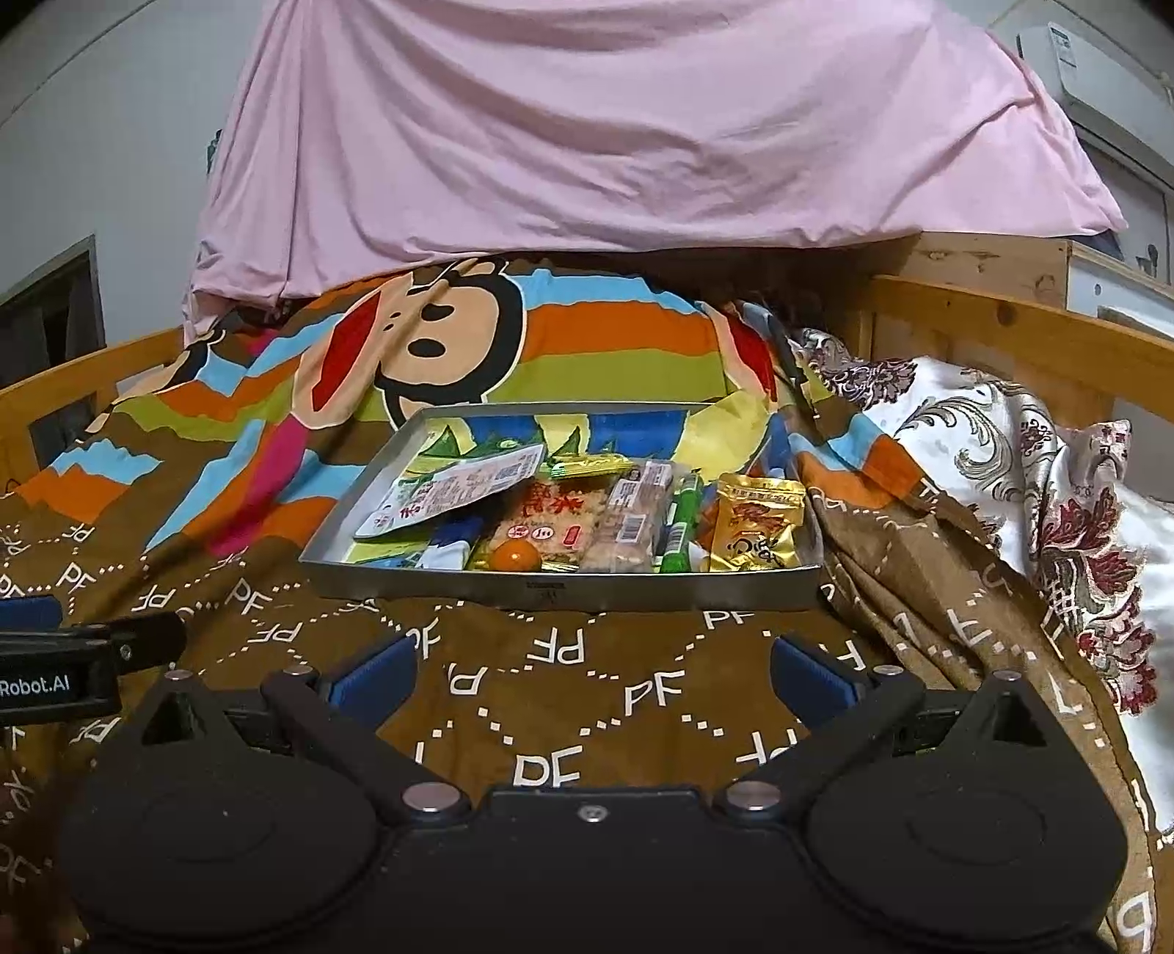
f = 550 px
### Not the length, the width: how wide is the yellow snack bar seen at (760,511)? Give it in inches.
2.1 in.

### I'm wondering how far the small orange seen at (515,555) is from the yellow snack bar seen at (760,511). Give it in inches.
6.4 in.

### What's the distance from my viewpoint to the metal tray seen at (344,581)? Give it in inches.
13.9 in.

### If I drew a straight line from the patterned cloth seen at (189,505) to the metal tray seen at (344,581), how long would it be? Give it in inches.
7.7 in.

